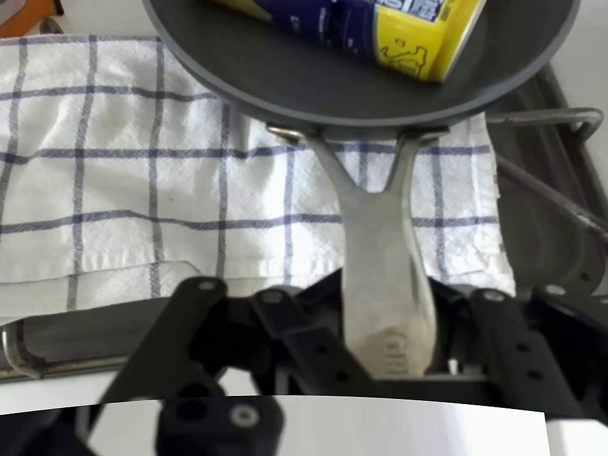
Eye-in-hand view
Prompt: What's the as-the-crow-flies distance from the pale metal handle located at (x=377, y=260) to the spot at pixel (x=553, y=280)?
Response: ~0.181 meters

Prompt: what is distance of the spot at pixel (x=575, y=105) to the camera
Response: ~0.320 meters

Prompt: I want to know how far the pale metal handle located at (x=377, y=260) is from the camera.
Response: ~0.139 meters

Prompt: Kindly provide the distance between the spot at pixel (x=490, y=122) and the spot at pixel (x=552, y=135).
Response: ~0.046 meters

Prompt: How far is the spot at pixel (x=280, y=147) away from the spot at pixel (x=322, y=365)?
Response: ~0.177 meters

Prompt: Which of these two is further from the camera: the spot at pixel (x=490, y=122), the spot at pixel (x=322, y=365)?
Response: the spot at pixel (x=490, y=122)

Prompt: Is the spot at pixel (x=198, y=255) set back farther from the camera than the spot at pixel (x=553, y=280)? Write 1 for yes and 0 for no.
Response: 0

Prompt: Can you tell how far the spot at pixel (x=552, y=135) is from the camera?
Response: ~0.306 meters

